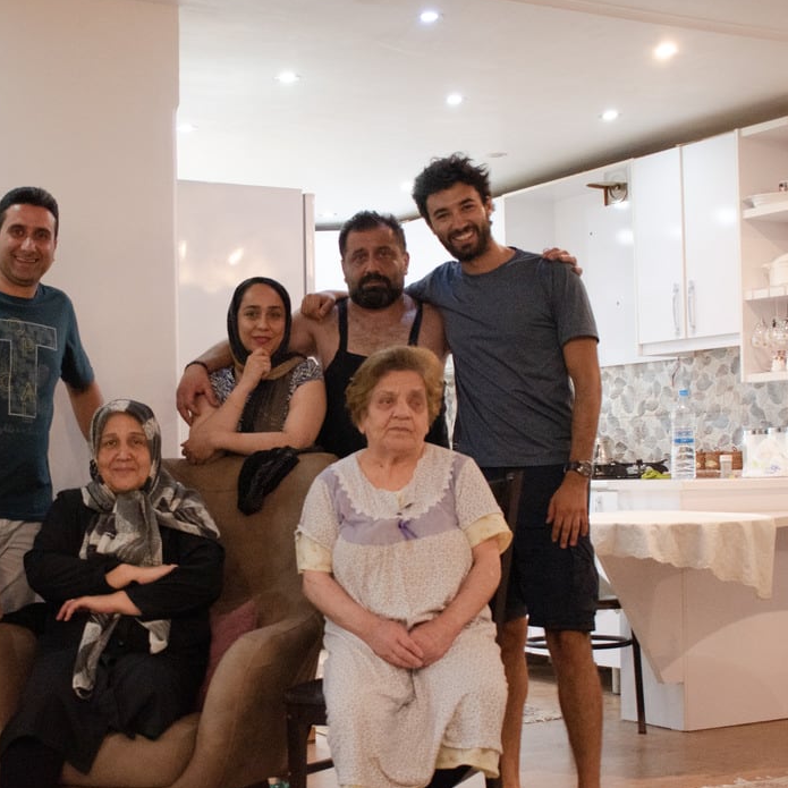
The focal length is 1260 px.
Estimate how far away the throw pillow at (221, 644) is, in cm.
305.7
